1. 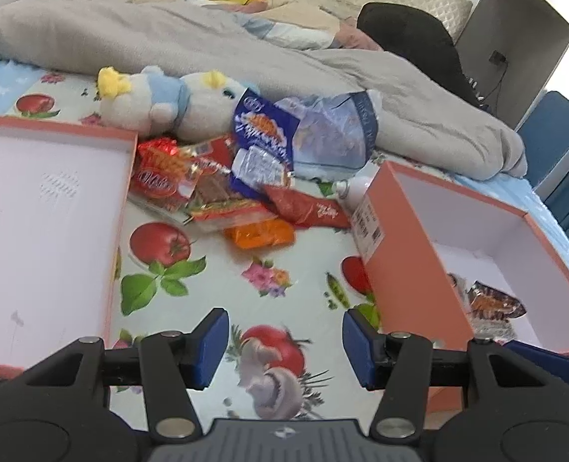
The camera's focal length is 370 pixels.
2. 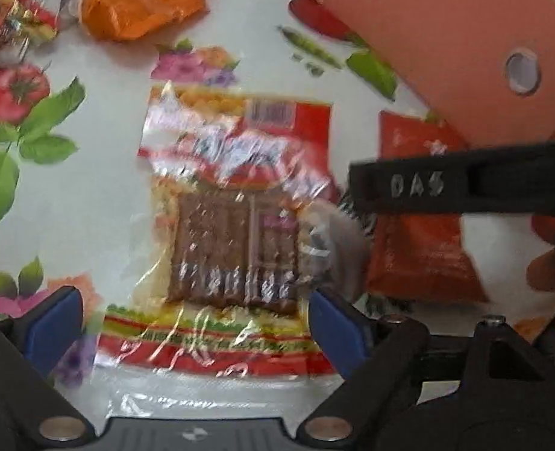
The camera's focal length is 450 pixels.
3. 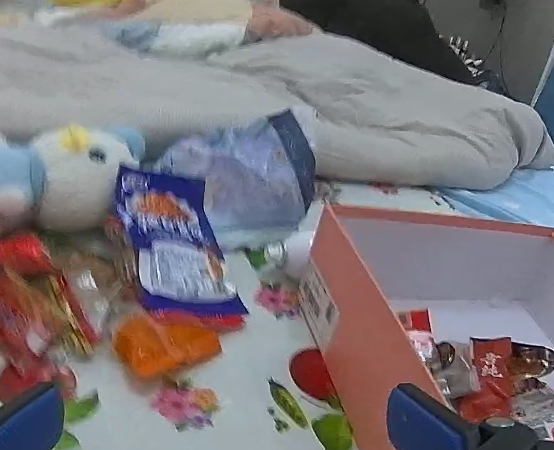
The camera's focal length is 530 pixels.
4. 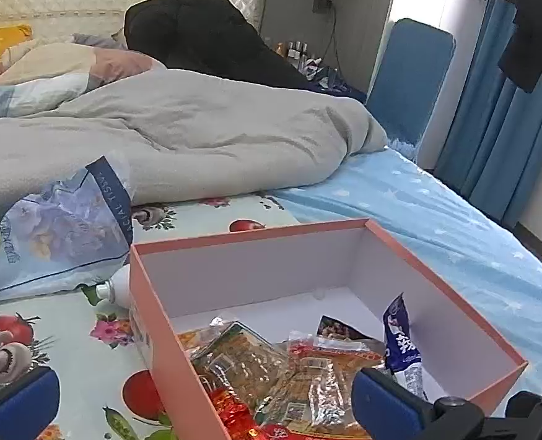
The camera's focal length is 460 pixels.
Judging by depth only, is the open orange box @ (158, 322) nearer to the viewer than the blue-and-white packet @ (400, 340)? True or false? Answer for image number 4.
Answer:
True
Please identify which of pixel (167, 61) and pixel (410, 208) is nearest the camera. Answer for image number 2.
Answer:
Pixel (410, 208)
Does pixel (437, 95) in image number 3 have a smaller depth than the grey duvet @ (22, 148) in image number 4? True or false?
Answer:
False
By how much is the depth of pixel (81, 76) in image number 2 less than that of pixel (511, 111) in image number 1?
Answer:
1637 millimeters
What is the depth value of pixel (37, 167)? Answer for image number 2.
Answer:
Approx. 194 millimeters
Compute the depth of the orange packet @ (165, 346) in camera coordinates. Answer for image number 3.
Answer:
Approx. 439 millimeters
